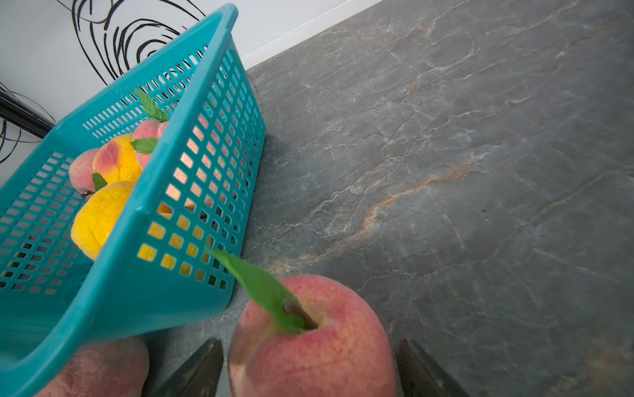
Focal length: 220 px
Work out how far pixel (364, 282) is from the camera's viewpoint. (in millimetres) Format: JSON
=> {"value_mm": 142}
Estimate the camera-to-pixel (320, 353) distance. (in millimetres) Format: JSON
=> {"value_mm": 76}
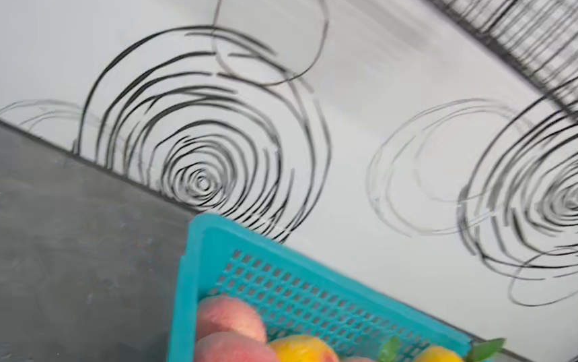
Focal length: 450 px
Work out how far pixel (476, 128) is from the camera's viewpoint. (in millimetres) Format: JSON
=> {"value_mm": 606}
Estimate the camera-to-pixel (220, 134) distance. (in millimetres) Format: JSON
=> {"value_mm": 547}
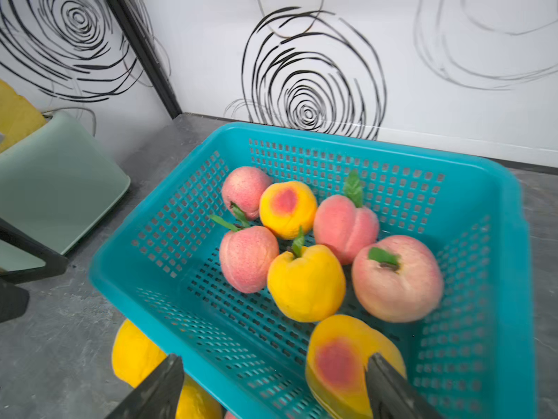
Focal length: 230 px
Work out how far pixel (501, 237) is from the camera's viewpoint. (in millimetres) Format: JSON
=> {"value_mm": 177}
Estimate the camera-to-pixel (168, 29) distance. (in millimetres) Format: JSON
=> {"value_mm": 546}
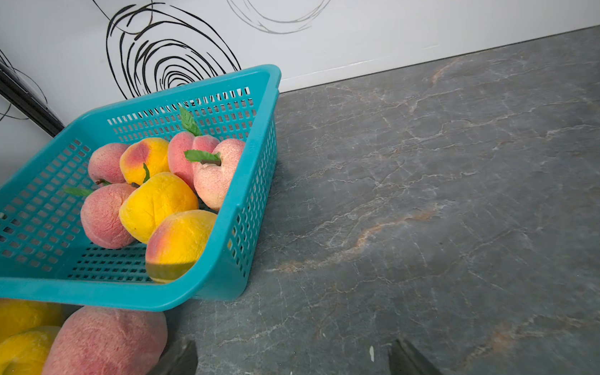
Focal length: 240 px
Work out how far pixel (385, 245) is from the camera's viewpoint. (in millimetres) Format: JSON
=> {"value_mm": 227}
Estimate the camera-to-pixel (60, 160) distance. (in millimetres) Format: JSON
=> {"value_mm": 344}
